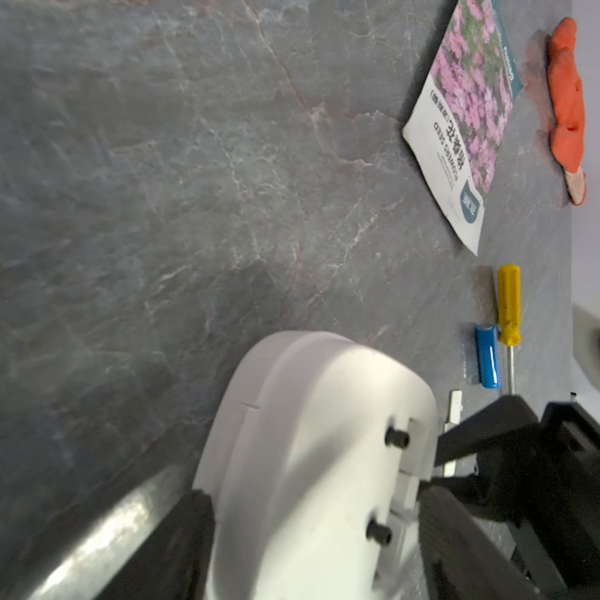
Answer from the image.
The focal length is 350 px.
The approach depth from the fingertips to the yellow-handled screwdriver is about 20.4 centimetres.
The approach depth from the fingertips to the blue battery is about 16.7 centimetres.
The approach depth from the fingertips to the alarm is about 1.1 centimetres.
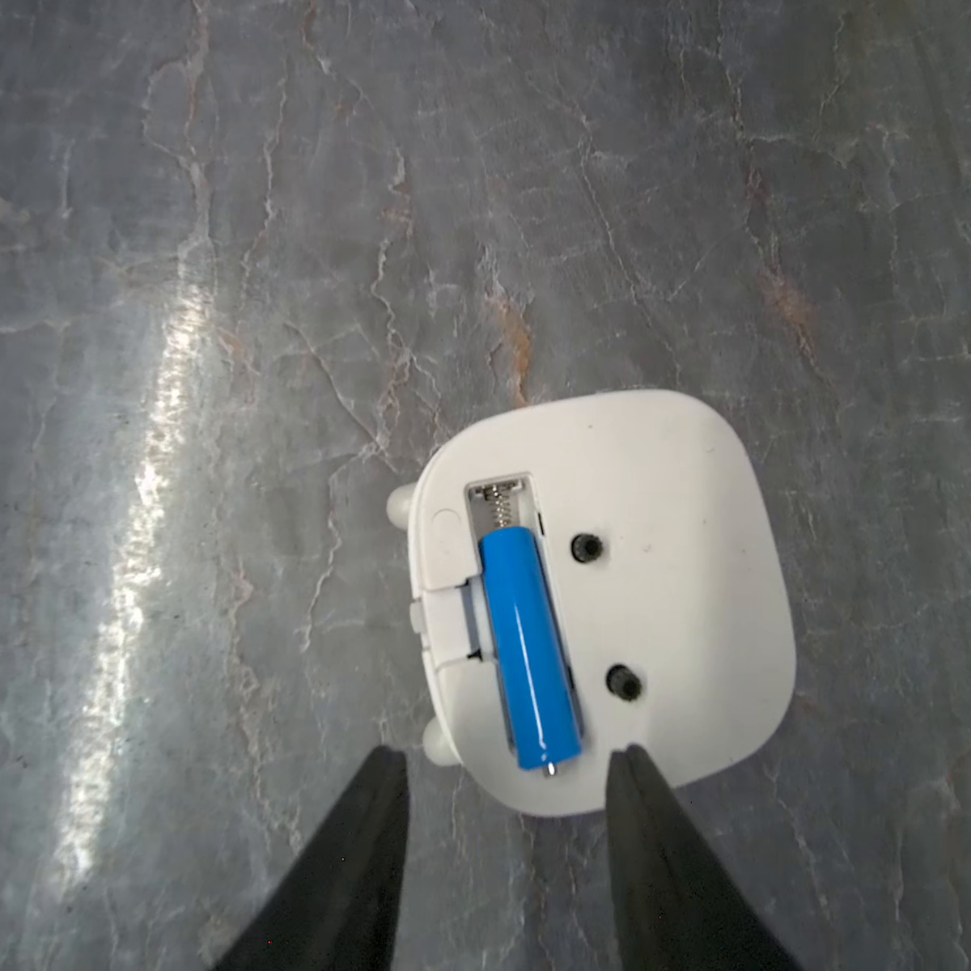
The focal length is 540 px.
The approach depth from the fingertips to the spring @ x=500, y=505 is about 5.4 centimetres.
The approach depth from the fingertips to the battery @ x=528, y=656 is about 2.7 centimetres.
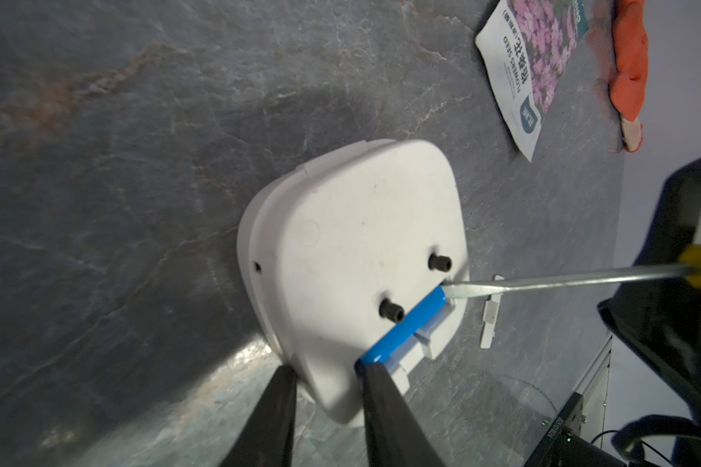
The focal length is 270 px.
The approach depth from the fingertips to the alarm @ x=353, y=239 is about 1.3 centimetres.
